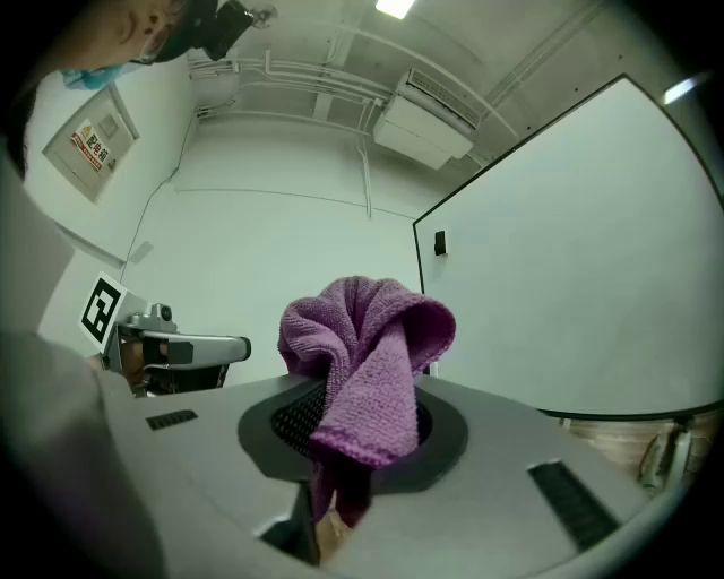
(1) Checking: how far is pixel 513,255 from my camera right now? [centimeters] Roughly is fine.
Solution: Approximately 47 centimeters
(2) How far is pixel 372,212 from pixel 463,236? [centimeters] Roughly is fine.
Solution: Approximately 98 centimeters
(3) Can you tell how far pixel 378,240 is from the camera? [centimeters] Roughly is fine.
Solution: Approximately 140 centimeters
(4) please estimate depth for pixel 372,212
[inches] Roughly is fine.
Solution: Approximately 57 inches
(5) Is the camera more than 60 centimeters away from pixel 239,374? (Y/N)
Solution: Y
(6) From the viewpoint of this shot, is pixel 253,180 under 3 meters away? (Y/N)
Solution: Y
